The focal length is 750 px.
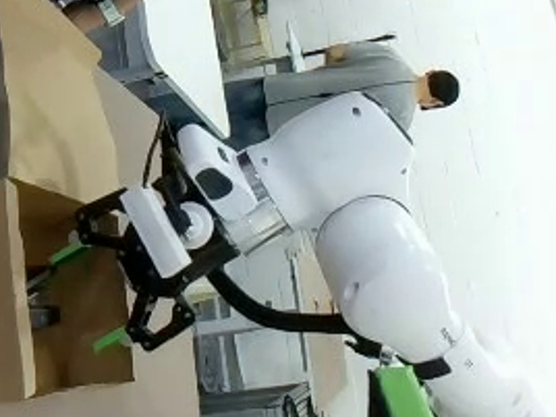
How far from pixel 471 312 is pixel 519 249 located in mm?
454

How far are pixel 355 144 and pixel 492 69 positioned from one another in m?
4.060

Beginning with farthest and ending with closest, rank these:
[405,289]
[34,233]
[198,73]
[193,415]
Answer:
[198,73]
[193,415]
[34,233]
[405,289]

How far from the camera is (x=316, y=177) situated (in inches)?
25.45

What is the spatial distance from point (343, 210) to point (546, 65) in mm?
4116

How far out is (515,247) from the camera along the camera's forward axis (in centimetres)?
427.0

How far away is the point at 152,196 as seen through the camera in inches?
23.23

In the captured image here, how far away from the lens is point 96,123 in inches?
31.11

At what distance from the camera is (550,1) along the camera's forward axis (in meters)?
4.394

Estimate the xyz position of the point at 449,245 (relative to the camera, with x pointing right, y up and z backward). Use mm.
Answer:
(1015, -220, -4366)

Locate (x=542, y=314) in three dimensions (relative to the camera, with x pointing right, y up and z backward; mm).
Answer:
(1550, -609, -4177)

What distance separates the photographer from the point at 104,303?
0.789m

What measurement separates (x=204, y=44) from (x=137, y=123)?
1.943 ft

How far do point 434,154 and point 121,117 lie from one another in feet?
11.674

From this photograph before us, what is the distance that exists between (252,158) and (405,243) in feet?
0.499

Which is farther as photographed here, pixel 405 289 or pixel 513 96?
pixel 513 96

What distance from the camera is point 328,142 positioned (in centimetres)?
64.7

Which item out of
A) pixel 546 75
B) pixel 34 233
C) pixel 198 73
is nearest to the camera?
pixel 34 233

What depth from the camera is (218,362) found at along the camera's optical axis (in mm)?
3802

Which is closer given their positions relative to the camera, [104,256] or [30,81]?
[30,81]

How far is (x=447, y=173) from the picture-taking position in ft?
14.507

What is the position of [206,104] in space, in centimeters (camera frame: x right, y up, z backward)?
(-15.2, 22.4, -160.6)

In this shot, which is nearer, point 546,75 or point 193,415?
point 193,415
